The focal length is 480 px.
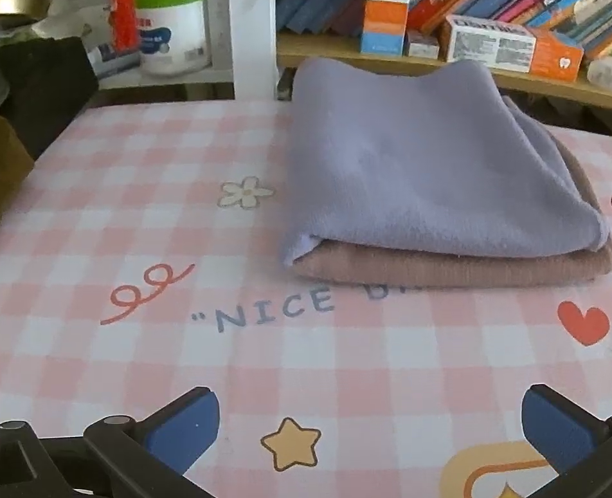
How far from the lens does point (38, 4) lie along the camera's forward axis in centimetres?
45.0

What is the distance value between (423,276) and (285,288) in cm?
7.6

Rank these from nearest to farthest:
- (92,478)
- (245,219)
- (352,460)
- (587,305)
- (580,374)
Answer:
(92,478)
(352,460)
(580,374)
(587,305)
(245,219)

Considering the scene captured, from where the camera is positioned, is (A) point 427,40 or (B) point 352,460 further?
(A) point 427,40

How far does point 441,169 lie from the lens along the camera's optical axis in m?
0.27

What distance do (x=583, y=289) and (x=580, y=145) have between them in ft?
0.69

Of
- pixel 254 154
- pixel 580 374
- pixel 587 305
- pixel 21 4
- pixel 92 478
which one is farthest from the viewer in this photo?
pixel 21 4

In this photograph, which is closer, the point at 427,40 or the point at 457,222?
the point at 457,222

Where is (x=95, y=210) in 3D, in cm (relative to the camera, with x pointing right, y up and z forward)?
(-15.4, 2.9, 32.4)

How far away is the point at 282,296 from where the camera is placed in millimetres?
260

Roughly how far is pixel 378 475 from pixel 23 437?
14.6cm

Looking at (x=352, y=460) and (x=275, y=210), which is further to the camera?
(x=275, y=210)

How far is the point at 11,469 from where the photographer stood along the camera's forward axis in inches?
3.01

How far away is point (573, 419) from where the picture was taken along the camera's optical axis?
3.70 inches

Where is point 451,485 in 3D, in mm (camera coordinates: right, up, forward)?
(59, -99, 176)

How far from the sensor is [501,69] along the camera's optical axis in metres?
0.43

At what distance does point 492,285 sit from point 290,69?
13.19 inches

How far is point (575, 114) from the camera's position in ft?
2.08

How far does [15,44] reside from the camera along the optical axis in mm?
438

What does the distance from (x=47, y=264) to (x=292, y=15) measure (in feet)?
1.15

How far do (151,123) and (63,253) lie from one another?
177 mm

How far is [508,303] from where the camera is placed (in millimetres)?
251

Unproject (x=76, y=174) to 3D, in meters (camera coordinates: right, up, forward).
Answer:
(-0.192, 0.063, 0.362)
